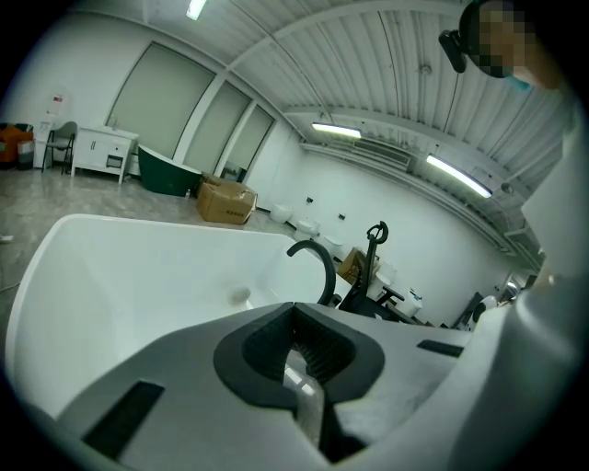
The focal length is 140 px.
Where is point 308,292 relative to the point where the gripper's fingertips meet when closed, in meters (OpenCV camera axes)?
(0.113, 0.401, 0.943)

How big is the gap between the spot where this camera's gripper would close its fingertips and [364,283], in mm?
969

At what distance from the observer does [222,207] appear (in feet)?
6.57

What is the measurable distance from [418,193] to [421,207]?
335 mm

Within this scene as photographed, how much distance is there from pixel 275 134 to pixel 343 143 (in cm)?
186.4

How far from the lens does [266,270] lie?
1189mm

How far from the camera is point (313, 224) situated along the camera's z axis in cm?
369.0

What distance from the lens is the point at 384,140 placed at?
88.16 inches

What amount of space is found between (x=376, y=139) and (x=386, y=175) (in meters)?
0.96

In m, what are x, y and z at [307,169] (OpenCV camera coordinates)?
(0.464, -2.144, 4.234)

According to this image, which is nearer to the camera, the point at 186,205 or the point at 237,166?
the point at 186,205

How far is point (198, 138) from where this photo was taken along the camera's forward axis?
2275mm

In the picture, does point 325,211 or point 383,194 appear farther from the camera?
point 325,211

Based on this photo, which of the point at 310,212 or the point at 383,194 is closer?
the point at 383,194

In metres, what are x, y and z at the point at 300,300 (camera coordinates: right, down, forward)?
(0.056, 0.519, 1.056)

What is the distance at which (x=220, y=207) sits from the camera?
197.7cm

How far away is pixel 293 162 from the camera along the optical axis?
4217 mm

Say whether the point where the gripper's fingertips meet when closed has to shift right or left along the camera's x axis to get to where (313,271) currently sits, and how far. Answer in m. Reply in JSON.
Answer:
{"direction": "right", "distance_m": 0.151}

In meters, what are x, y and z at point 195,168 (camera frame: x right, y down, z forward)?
(-2.236, -1.537, 2.615)

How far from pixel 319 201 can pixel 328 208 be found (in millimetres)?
336

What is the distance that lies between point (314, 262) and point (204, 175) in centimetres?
268.0

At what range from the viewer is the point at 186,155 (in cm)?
230.7

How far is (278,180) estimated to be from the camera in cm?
422.7

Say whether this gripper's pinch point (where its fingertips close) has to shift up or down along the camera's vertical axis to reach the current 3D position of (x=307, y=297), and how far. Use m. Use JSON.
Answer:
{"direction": "down", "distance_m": 0.436}

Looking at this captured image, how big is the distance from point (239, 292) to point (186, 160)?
10.432 feet

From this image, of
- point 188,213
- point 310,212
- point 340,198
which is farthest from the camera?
point 310,212

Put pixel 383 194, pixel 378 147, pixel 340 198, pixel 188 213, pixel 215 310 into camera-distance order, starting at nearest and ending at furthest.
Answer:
pixel 215 310
pixel 188 213
pixel 378 147
pixel 383 194
pixel 340 198
